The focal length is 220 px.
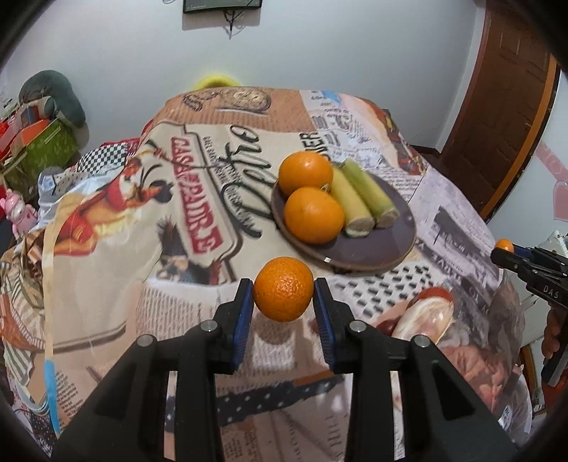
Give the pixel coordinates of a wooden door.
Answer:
[504,107]

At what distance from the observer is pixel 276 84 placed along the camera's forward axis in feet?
3.626

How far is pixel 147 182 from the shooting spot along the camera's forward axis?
0.253m

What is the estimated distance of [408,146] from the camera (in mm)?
471

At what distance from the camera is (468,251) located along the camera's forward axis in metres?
0.264

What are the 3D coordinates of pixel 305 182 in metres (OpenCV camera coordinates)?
(0.023, -0.052, 0.239)

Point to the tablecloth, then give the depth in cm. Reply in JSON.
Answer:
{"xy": [199, 199], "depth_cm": 27.2}

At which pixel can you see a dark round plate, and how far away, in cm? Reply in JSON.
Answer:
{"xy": [376, 245], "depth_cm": 24.6}

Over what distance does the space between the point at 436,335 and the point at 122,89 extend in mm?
1545

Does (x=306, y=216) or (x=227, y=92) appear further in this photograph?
(x=227, y=92)

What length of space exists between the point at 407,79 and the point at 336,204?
1726 millimetres

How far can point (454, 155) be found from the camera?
1.584 m

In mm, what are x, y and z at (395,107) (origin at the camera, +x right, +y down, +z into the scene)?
(882, -967, 1382)

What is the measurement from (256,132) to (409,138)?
187.7cm

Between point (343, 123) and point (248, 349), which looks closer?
point (248, 349)

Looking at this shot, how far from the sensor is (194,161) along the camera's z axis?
33.1 cm

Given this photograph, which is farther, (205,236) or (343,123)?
(343,123)

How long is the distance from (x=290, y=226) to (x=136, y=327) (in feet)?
0.606

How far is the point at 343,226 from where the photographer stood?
24.4cm

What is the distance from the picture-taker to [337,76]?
1.127 metres
